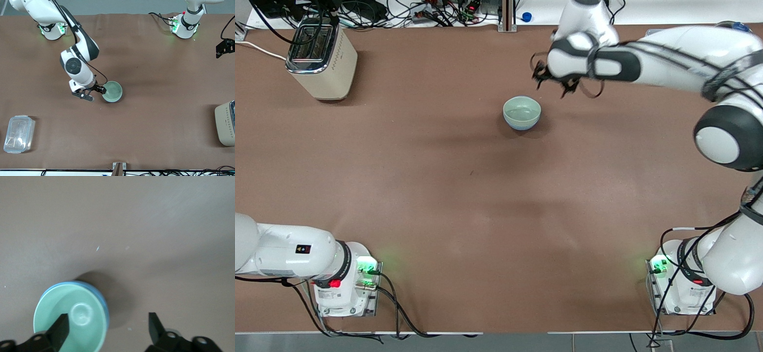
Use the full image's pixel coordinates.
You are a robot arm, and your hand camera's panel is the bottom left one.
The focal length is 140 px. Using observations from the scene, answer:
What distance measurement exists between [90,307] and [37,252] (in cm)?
16.2

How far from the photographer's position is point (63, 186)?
266 mm

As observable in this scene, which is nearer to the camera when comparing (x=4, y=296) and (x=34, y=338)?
(x=34, y=338)

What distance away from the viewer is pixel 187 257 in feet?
0.871

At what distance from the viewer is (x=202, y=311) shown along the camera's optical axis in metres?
0.280

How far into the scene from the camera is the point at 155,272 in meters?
0.278

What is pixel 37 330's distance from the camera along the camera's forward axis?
0.801ft

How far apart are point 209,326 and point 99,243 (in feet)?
0.905

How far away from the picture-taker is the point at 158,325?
0.398 feet

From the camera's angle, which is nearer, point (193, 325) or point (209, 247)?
point (209, 247)

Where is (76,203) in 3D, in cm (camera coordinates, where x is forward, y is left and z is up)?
(26.9, 7.9, 11.7)

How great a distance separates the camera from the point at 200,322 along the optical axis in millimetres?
283

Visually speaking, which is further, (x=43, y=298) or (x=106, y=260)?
(x=106, y=260)

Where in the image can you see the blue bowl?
[103,300]

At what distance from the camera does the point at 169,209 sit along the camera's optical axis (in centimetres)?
25.3

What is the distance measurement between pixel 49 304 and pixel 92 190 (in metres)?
0.224

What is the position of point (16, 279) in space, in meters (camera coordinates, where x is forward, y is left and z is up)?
(0.317, 0.229, -0.033)

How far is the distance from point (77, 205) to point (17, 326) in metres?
0.317
